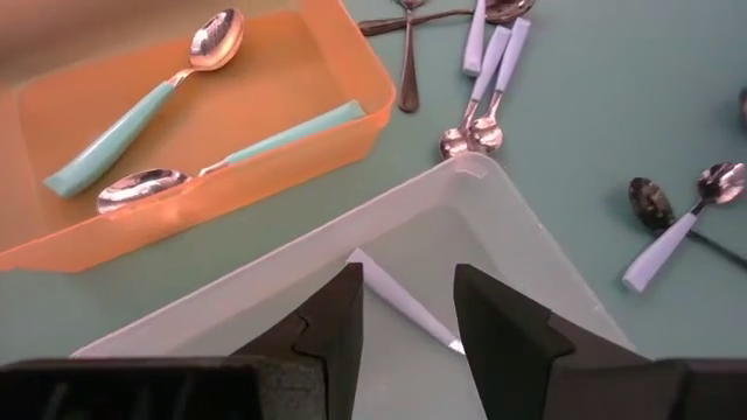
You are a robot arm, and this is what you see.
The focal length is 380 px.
If you faced the camera, which of your ears, right or left, would be nearer to the teal handle seen at (74, 179)?
a. right b. left
Answer: a
For a person standing opposite the camera and facing it, which side of the black spoon seen at (651, 208) is the mint-teal-handled spoon seen at (216, 40) on from their point of view, right or left?
a. left b. right
Answer: b
Which direction, right or left in the image, do you nudge the mint-teal-handled spoon seen at (216, 40) to move it nearer the teal handle seen at (74, 179)?
a. left b. right
Answer: a
Sorting detections by x descending, would the orange tray seen at (91, 50) come after or before an object sitting exactly at the image centre?
a. before b. after
Answer: b
